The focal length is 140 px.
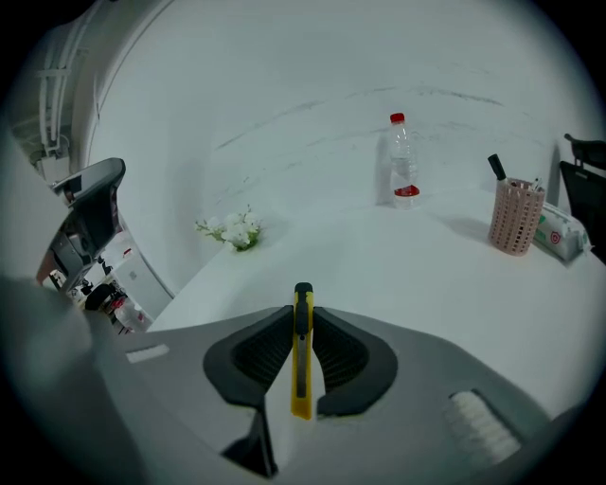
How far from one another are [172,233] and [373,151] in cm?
93.6

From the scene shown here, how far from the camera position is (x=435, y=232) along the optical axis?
0.21m

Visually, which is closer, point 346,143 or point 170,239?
point 346,143

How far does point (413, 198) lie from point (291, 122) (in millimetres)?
364

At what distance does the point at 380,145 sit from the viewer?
0.30 m

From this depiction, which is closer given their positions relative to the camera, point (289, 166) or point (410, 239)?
point (410, 239)

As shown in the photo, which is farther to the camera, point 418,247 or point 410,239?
point 410,239

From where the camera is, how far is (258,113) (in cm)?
31.0

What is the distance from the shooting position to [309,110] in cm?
29.3

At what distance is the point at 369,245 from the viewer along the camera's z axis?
242 mm

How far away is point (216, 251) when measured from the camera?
1.938ft

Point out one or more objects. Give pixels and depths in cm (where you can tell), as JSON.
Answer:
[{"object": "white table", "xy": [398, 276], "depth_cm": 16.9}, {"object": "yellow utility knife", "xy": [300, 351]}]

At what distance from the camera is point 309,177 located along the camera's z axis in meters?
0.38

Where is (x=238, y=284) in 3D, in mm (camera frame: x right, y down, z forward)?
(-125, 87, 254)

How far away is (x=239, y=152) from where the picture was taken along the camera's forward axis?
0.37 m

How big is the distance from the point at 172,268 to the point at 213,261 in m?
0.73

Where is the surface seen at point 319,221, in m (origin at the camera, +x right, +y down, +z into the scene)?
(0.045, -0.051, 0.395)

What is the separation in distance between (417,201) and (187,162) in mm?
748
